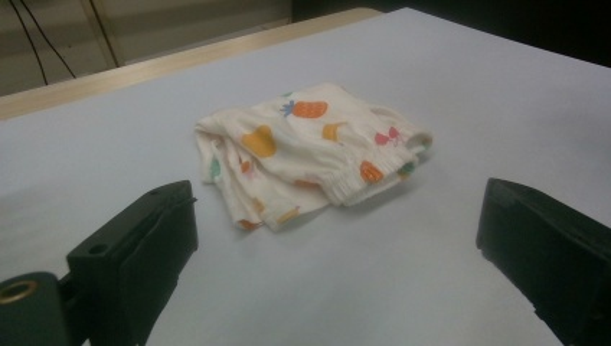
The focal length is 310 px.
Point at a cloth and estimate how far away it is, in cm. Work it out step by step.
Location: (309, 150)
Opposite edges: (204, 181), (413, 126)
Apparent size = sqrt((413 - 204)^2 + (181 - 126)^2) = 216 px
Physical size ≈ 17.1 cm
Depth = focal length * physical size / apparent size = 310 * 17.1 / 216 = 24.5 cm
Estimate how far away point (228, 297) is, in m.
0.174
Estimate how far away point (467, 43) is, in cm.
45.1
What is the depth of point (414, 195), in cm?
23.3
